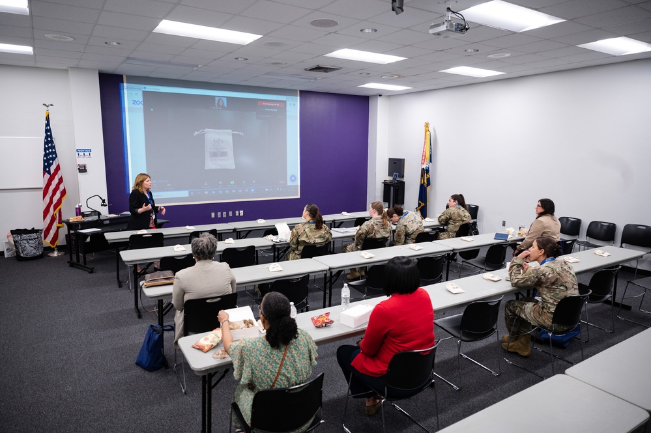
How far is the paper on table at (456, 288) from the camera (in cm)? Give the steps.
Endpoints: (446, 283), (463, 293)
Real span ≈ 17.9 cm
Apparent span = √((463 - 446)² + (293 - 283)²) = 20 px
Focal length ≈ 400 px
Distance from the camera = focal length · real span / apparent span = 400 · 17.9 / 20 = 358.0 cm
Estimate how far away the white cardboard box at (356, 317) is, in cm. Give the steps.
Endpoints: (339, 320), (373, 307)
Real span ≈ 26.7 cm
Apparent span = √((373 - 339)² + (320 - 307)²) = 36 px
Distance from the camera = focal length · real span / apparent span = 400 · 26.7 / 36 = 296.7 cm
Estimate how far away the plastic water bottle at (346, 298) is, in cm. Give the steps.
Endpoints: (345, 283), (345, 309)
Real span ≈ 21.3 cm
Apparent span = 309 - 283 = 26 px
Distance from the camera = focal length · real span / apparent span = 400 · 21.3 / 26 = 327.7 cm
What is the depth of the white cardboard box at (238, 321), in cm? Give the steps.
Endpoints: (239, 307), (248, 337)
Real span ≈ 22.7 cm
Apparent span = √((248 - 239)² + (337 - 307)²) = 31 px
Distance from the camera = focal length · real span / apparent span = 400 · 22.7 / 31 = 292.9 cm
